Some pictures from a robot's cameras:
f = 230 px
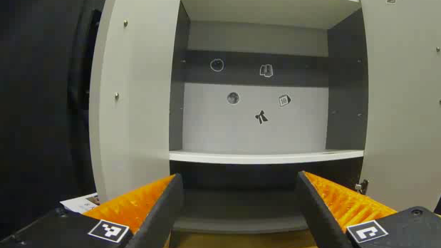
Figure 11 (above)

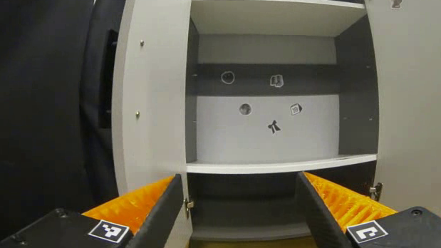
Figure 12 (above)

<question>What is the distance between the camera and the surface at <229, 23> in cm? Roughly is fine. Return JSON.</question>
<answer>{"estimate_cm": 59}</answer>
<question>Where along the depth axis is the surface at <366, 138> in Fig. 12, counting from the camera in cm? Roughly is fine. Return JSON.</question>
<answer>{"estimate_cm": 49}</answer>
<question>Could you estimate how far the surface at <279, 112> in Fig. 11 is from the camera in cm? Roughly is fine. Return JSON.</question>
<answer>{"estimate_cm": 68}</answer>
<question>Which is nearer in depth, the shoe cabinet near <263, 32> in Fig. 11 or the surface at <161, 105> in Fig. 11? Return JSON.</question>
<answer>{"estimate": "surface at <161, 105> in Fig. 11"}</answer>
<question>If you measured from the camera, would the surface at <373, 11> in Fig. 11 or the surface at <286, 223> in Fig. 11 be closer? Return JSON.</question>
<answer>{"estimate": "surface at <373, 11> in Fig. 11"}</answer>
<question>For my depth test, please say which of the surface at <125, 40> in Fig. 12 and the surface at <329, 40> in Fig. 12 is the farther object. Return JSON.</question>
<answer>{"estimate": "surface at <329, 40> in Fig. 12"}</answer>
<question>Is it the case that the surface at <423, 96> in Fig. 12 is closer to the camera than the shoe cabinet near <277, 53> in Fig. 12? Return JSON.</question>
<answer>{"estimate": true}</answer>
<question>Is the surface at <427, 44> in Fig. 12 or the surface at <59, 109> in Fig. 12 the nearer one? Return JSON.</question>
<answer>{"estimate": "surface at <427, 44> in Fig. 12"}</answer>
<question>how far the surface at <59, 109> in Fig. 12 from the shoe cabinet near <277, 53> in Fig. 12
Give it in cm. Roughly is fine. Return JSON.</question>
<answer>{"estimate_cm": 89}</answer>
